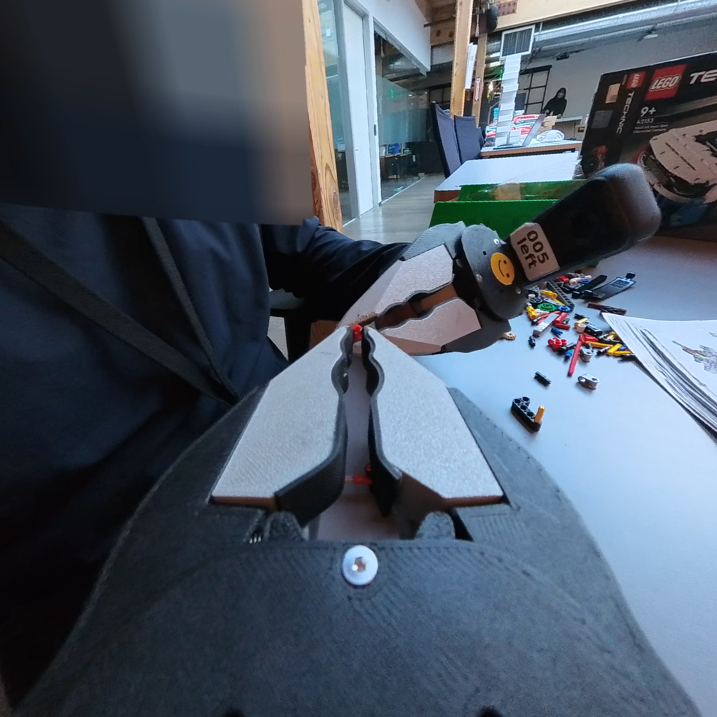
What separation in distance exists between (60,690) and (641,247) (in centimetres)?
78.4

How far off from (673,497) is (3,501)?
396mm

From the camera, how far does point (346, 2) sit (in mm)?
3613

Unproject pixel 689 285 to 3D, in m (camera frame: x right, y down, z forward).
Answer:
(0.453, -0.099, 0.412)

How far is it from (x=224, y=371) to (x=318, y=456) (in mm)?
237

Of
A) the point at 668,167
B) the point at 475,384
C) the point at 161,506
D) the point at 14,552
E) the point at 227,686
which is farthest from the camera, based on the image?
the point at 668,167

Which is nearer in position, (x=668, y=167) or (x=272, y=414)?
(x=272, y=414)

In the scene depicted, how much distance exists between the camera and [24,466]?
168mm

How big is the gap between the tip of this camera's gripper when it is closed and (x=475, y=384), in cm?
18.6

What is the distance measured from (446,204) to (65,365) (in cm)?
55.5

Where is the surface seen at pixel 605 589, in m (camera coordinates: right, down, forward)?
(0.041, 0.039, 0.051)

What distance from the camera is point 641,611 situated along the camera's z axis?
5.83 inches

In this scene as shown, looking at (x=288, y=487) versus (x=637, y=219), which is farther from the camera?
(x=637, y=219)

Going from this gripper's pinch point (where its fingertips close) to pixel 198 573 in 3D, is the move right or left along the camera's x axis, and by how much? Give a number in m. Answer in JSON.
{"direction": "left", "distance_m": 0.025}

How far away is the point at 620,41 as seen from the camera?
4939mm

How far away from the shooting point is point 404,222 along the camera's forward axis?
4.011m

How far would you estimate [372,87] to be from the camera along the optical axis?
171.33 inches

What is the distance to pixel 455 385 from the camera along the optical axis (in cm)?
29.4

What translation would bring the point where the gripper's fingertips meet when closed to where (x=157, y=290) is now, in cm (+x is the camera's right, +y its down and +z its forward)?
(-14.9, -3.6, 7.1)

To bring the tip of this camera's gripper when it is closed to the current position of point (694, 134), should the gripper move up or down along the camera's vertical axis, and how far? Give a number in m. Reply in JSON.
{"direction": "up", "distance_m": 0.358}

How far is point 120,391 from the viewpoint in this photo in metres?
0.205

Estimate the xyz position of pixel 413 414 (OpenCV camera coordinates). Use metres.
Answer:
(0.016, 0.016, 0.086)

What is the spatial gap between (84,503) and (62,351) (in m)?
0.106

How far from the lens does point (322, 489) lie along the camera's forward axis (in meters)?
0.069

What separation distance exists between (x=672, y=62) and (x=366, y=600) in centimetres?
84.1

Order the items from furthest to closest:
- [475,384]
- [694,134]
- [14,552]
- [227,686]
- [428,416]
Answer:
[694,134] > [475,384] > [14,552] > [428,416] > [227,686]

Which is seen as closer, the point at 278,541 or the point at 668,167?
the point at 278,541
